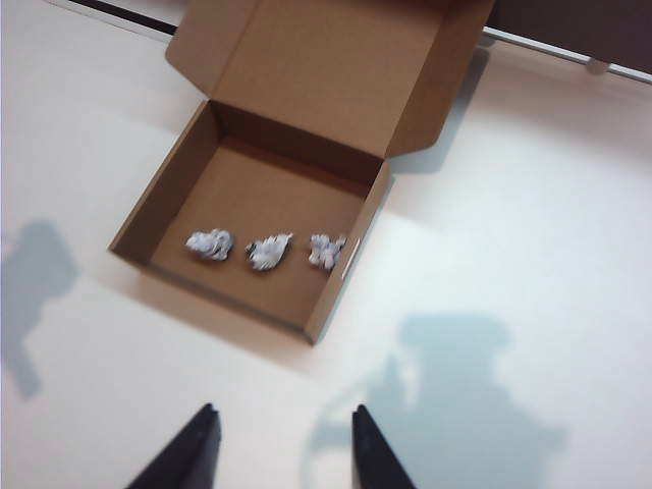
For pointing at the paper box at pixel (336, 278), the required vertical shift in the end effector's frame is down.
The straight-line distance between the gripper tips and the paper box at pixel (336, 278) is 30.1 cm.
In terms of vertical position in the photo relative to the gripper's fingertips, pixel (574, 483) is further down.
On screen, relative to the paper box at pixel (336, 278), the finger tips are lower.
